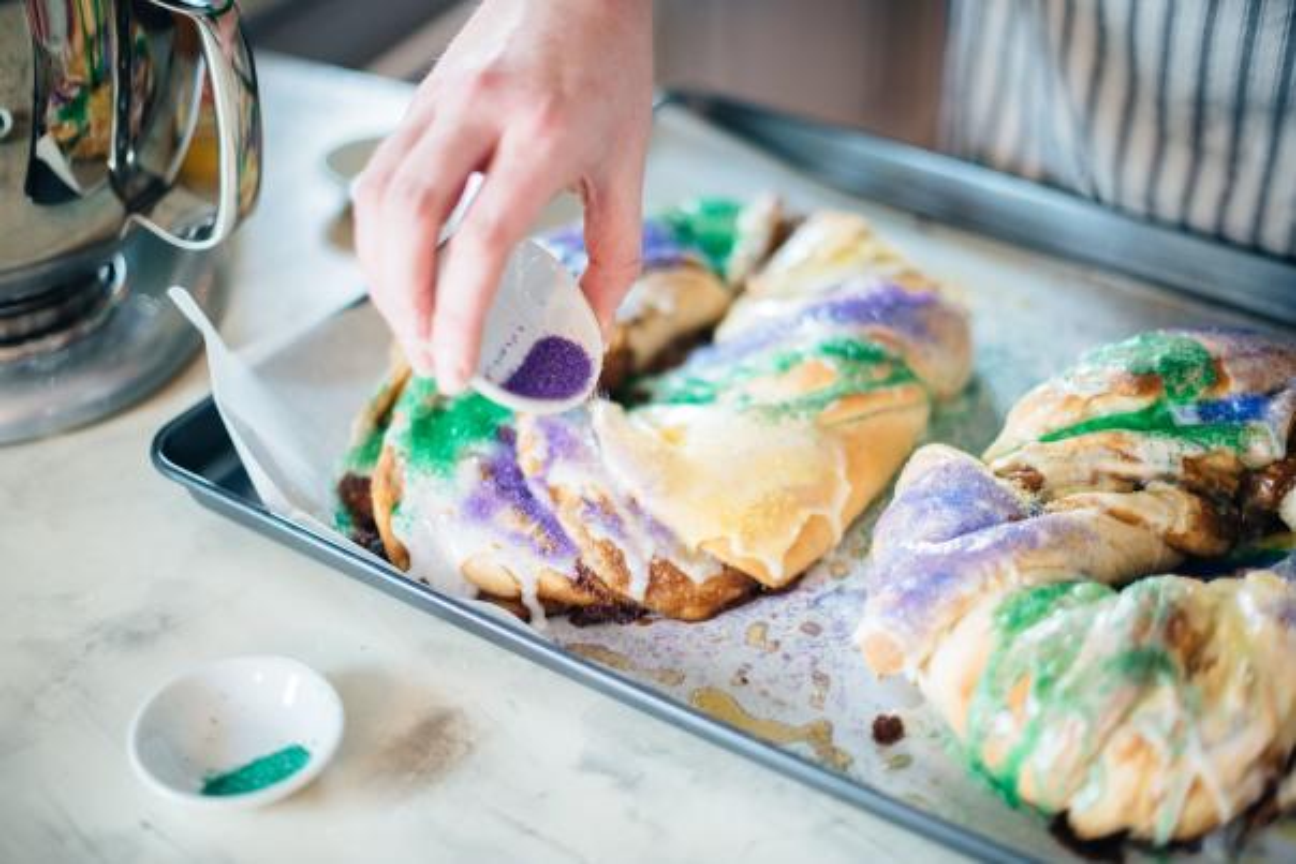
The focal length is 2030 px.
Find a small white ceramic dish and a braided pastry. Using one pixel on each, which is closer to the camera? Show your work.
Small white ceramic dish: pixel (237, 732), depth ≈ 64.2 cm
Braided pastry: pixel (679, 432), depth ≈ 73.3 cm
Compare the depths: 64.2 < 73.3
Closer to the camera: small white ceramic dish
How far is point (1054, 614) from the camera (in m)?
0.616
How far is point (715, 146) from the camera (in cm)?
99.3
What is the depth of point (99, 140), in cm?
73.8
